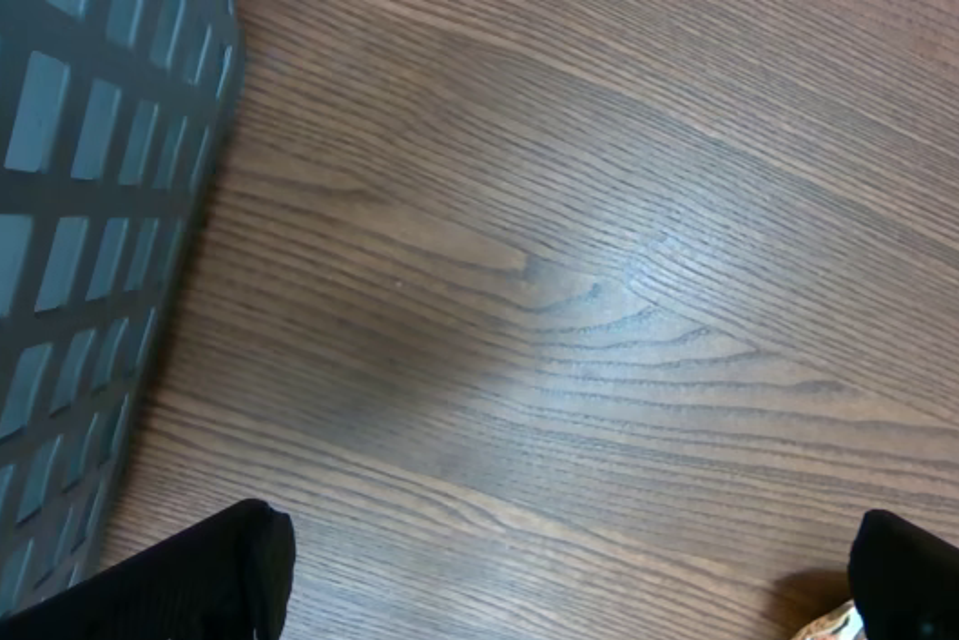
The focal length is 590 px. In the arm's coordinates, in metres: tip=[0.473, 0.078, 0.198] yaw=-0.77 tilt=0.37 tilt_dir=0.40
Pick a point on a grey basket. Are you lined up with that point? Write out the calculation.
Grey basket: pixel (111, 71)
Going straight down, the gripper lands at: (502, 349)
Offset right in the picture ≈ -0.104 m
Offset up in the picture ≈ 0.091 m
Picture right, in the arm's axes = (cos(yaw), sin(yaw)) = (cos(-0.77), sin(-0.77)) = (0.718, -0.696)
Picture up, in the arm's axes = (-sin(yaw), cos(yaw)) = (0.696, 0.718)
Move = offset right · picture right + offset up · picture up = -0.104 · (0.718, -0.696) + 0.091 · (0.696, 0.718) = (-0.011, 0.138) m
New position = tip + move = (0.473, 0.078) + (-0.011, 0.138) = (0.462, 0.216) m
Distance to move = √((-0.011)² + 0.138²) = 0.138 m
Lined up (within 0.02 m)? 0.138 ≥ 0.02, so no
